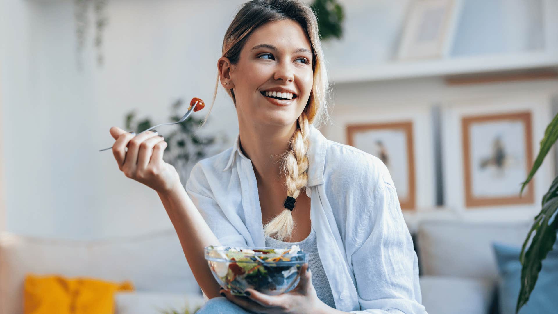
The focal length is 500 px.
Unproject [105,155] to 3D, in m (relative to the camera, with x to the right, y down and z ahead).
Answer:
(-1.19, -0.01, 3.41)

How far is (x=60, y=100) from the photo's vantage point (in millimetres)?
3451

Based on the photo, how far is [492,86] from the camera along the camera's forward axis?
2754 mm

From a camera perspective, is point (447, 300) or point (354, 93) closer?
point (447, 300)

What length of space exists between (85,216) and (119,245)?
4.24 ft

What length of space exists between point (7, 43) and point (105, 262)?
1774 mm

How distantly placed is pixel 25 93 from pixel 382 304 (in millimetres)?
3058

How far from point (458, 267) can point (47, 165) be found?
9.05ft

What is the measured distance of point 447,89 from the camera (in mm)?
2838

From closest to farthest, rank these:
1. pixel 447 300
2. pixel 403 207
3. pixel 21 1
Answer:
pixel 447 300 → pixel 403 207 → pixel 21 1

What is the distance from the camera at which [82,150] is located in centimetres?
342

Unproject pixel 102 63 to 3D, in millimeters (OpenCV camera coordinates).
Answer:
(-1214, -639, 3402)

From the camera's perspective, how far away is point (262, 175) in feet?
4.37

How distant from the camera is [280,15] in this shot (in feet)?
3.98

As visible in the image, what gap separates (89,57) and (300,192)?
268cm

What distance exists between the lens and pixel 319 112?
4.28 ft

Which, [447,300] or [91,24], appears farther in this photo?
[91,24]

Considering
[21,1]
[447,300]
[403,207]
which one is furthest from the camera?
[21,1]

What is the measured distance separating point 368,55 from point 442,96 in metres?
0.49

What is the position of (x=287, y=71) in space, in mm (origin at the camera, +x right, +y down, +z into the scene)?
(19, -198, 1157)

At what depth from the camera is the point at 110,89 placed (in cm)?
339

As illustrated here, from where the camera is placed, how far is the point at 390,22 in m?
2.91

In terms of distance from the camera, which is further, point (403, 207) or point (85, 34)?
point (85, 34)
